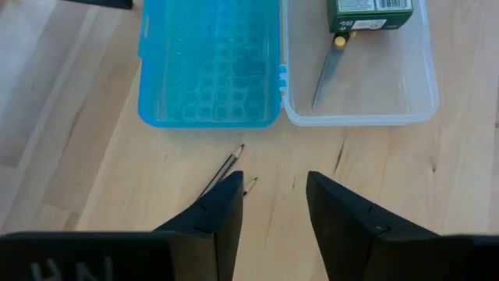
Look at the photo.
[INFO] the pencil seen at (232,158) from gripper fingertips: 14.9 centimeters
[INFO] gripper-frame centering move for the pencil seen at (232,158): 3.0 centimeters left; 4.7 centimeters down
